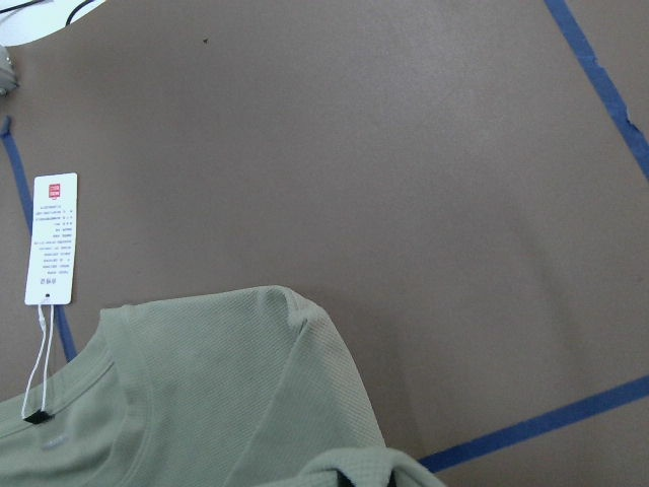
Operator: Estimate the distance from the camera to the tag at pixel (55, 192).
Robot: Approximately 36.3 cm
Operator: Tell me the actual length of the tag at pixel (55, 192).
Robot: Approximately 9.9 cm
